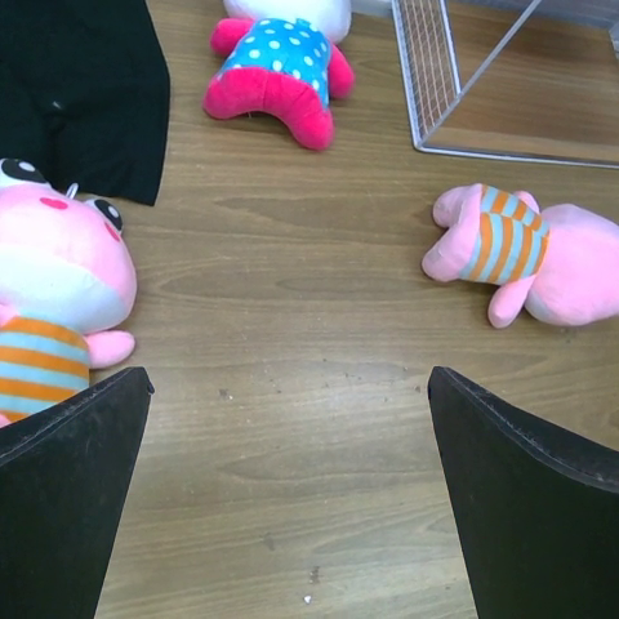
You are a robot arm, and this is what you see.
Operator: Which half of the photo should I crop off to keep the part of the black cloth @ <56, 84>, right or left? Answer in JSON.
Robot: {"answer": "right"}
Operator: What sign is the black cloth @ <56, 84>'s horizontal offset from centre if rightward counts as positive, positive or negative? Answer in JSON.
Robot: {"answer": "negative"}
